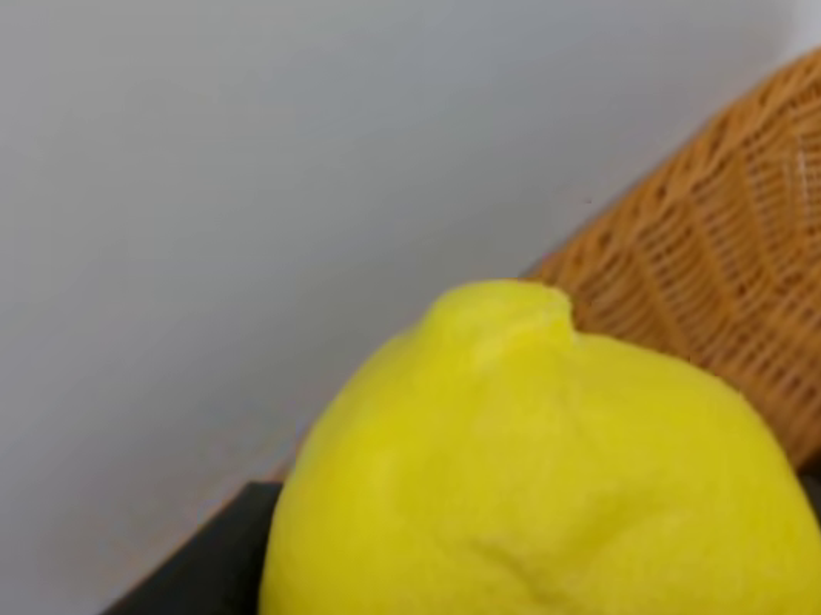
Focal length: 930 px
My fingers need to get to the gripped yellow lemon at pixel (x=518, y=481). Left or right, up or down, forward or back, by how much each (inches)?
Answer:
left 0.1 in, then up 1.2 in, then back 1.4 in
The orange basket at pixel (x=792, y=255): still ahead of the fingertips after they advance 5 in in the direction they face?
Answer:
yes
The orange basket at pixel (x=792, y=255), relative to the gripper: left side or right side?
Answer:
right
